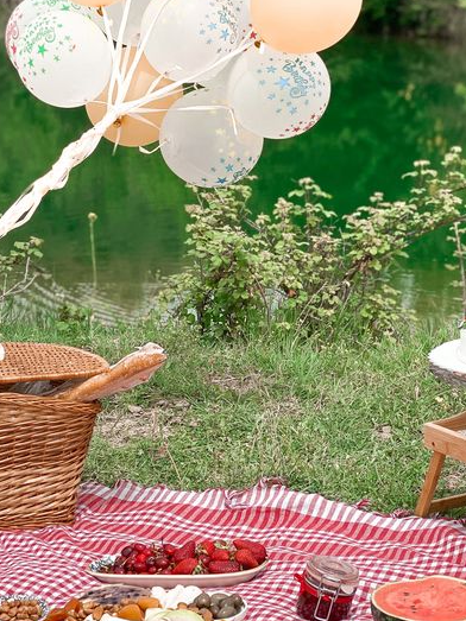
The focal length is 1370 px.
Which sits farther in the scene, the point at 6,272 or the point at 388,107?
the point at 388,107

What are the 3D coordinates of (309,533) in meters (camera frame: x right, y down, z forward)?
(0.24, 0.69, 4.27)

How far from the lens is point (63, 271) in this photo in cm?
896

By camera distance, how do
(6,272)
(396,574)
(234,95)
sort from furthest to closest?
(6,272) → (234,95) → (396,574)

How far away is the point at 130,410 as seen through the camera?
5.32 metres

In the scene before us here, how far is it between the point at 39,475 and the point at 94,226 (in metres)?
5.96

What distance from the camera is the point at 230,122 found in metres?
4.77

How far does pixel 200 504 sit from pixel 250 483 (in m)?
0.22

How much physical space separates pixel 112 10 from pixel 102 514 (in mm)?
1707

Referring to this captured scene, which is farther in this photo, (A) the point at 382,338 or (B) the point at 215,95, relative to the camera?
(A) the point at 382,338

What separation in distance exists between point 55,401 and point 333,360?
70.3 inches

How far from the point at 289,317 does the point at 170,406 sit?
162cm

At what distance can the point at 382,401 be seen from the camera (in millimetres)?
5226

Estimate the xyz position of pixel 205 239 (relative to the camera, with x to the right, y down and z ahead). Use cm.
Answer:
(-13, -33, 642)

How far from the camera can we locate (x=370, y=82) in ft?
59.3

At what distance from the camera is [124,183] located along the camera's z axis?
11.6 m

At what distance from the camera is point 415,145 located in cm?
1381

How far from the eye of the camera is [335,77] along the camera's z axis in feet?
60.5

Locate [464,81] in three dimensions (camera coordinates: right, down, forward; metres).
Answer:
(3.04, -3.01, 17.97)

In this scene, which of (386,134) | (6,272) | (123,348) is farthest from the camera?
(386,134)

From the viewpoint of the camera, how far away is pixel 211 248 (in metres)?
6.27

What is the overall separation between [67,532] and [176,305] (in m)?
2.94

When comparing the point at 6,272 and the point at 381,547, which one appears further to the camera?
the point at 6,272
